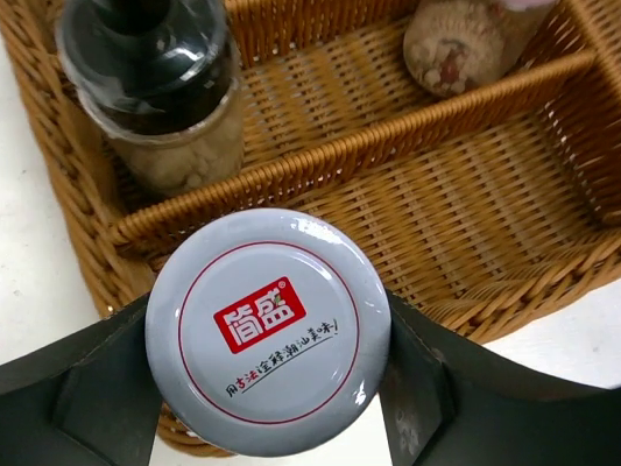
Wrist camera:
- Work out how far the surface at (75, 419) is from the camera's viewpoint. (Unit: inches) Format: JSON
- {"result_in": 3.0}
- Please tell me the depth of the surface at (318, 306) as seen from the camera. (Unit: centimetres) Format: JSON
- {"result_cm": 10.7}
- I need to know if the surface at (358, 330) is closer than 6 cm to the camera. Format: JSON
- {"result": false}
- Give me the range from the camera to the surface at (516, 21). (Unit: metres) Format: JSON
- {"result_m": 0.215}
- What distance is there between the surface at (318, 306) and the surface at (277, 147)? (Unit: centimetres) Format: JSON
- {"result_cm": 17.2}
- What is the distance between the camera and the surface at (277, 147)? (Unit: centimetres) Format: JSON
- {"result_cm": 26.4}
